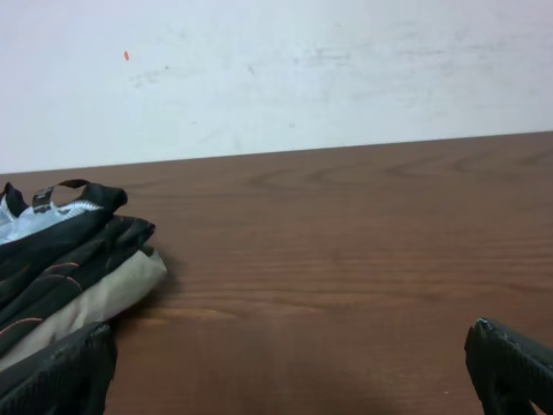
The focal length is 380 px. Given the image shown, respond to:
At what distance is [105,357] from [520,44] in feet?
2.17

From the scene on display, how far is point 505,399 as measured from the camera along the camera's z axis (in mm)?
80

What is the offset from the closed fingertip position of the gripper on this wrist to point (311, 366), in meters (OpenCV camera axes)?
(0.023, 0.083, 0.180)

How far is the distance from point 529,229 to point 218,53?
461 mm

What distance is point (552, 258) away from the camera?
0.35 meters

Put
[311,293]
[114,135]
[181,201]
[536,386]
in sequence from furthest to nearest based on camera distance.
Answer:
[114,135], [181,201], [311,293], [536,386]

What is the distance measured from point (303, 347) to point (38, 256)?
0.20 metres

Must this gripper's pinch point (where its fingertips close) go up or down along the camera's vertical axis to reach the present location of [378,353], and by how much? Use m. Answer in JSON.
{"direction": "down", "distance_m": 0.076}

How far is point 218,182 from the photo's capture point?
1.781 feet

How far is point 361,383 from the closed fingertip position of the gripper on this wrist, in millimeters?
196

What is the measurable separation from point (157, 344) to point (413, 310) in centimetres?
21.3

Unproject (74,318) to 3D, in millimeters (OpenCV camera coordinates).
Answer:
(-138, 76, 260)

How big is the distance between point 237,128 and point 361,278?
347mm

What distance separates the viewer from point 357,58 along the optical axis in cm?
54.7

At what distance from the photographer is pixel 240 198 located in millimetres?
497

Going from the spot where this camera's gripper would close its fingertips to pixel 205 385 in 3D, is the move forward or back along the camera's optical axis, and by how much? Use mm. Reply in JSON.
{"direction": "forward", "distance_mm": 175}

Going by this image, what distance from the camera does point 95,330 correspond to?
0.09 metres

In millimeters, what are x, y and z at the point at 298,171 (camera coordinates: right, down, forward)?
(34, -53, 551)

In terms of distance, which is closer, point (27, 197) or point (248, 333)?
point (248, 333)

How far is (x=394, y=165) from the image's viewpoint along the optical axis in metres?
0.54

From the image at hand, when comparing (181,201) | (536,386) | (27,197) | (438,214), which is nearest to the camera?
(536,386)

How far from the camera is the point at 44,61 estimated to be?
1.821ft

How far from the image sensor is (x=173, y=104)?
0.58 m

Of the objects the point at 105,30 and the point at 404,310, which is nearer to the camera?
the point at 404,310

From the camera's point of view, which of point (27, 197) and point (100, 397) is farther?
point (27, 197)

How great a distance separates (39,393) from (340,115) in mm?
568

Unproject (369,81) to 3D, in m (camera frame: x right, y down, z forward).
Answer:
(0.142, -0.192, 0.563)
